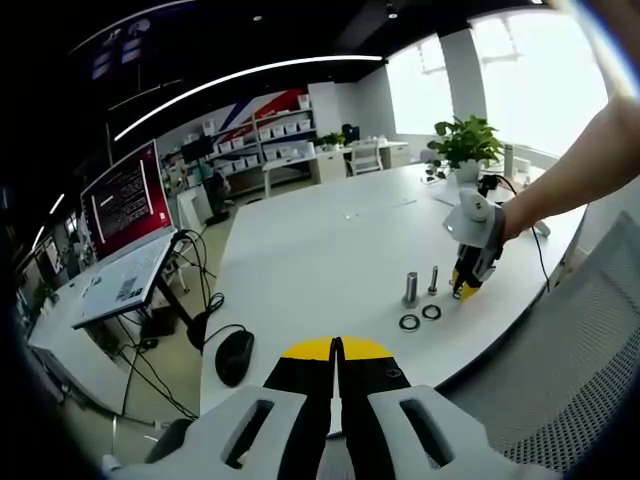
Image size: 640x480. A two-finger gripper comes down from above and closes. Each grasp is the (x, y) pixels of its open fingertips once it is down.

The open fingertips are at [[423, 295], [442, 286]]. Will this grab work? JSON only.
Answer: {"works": false, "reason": "misses"}

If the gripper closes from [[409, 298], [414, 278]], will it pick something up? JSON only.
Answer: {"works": true}

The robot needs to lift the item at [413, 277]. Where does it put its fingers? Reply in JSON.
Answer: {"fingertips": [[398, 287], [425, 287]]}

